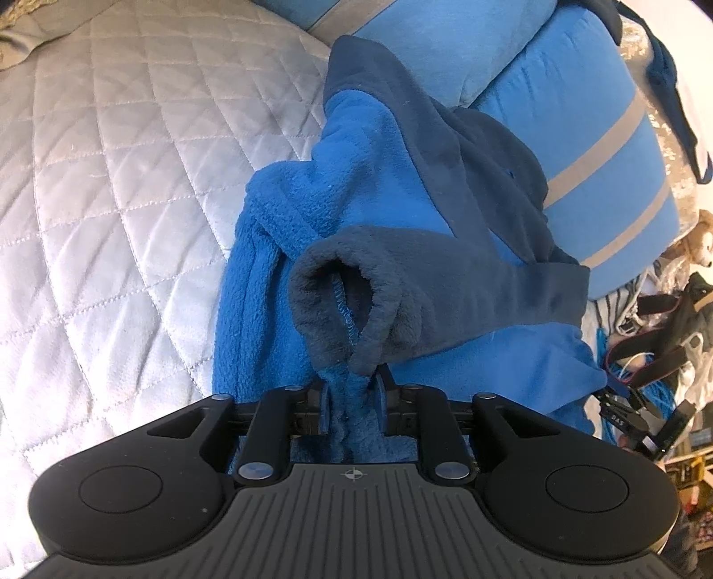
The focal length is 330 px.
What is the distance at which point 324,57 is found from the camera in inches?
10.70

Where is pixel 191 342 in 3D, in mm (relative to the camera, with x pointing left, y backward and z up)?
(68, -124, -20)

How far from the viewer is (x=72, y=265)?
98mm

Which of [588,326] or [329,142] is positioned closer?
[329,142]

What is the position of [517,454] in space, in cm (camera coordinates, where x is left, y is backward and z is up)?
(-3.6, -6.0, -3.5)

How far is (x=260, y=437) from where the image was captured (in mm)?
70

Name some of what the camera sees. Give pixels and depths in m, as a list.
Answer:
- quilted silver bedspread [112, 178]: 0.119 m
- navy sleeve cuff [338, 290]: 0.131 m

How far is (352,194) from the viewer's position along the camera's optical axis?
16.1 cm

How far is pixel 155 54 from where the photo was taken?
151mm

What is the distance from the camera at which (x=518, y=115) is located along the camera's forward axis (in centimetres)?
32.2

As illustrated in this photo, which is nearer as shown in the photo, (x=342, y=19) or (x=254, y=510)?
(x=254, y=510)

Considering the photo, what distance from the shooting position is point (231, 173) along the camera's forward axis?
0.167 meters

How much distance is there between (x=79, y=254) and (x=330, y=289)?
0.363ft

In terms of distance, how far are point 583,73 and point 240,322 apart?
0.467m

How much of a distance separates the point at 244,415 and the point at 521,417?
78 mm

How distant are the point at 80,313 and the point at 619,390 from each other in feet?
2.566

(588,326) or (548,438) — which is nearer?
(548,438)

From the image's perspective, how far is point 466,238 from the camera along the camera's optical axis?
24.9 cm
